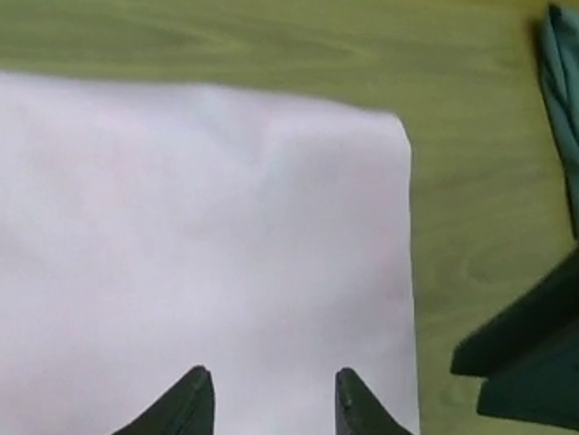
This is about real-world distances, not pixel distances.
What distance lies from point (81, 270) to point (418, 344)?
0.702ft

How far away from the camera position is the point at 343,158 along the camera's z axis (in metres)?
0.339

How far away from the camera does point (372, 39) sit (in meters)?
0.426

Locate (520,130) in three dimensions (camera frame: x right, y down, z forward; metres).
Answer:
(0.169, -0.063, 0.510)

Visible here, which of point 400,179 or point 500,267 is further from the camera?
point 500,267

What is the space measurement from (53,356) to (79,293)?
0.026m

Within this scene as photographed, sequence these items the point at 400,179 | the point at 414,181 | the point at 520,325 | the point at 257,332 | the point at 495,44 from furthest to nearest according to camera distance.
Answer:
the point at 495,44
the point at 414,181
the point at 400,179
the point at 257,332
the point at 520,325

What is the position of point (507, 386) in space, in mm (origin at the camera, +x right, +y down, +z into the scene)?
(77, 59, 234)

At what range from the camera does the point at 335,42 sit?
403mm

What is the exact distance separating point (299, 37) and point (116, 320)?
0.663 feet

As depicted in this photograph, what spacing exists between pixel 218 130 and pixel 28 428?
0.140 m

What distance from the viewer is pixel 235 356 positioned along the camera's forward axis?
283 millimetres

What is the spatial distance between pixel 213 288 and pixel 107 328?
0.051 meters

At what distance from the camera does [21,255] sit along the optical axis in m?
0.236

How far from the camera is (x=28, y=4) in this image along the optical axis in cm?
29.1

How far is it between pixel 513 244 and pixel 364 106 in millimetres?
154

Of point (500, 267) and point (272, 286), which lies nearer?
point (272, 286)

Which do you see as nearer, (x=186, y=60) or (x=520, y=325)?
(x=520, y=325)

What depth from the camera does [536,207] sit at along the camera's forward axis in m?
0.503

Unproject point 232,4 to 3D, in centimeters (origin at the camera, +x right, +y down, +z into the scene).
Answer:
(-2.9, -10.7, 36.1)

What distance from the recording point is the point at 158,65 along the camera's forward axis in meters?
0.323

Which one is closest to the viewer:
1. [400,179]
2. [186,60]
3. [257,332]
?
[257,332]

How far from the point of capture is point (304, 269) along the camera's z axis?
0.319 meters
